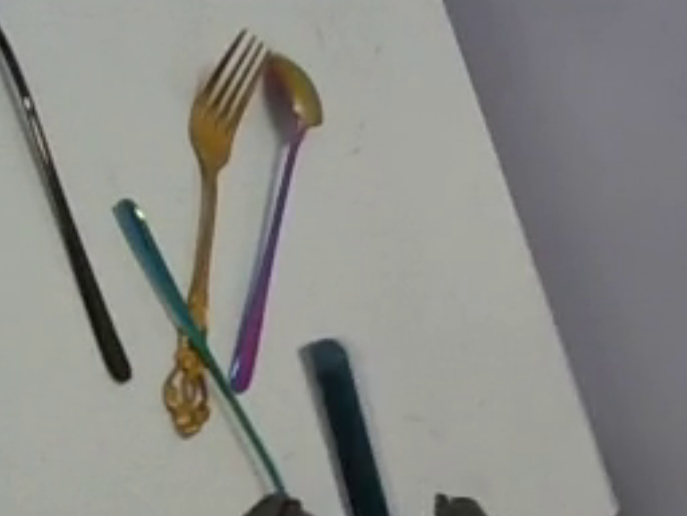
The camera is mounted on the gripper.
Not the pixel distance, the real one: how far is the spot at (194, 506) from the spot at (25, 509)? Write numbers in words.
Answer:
Eight centimetres
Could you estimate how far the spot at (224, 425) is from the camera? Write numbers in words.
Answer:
Forty-seven centimetres
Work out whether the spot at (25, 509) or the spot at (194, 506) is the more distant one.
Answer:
The spot at (194, 506)
